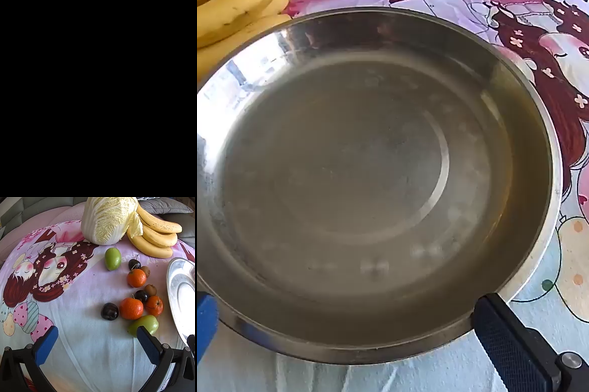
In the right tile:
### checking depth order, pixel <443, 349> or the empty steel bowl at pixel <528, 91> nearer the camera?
pixel <443, 349>

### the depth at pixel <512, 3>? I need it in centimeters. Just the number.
27.8

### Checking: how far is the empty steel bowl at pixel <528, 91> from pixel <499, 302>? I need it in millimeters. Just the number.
134

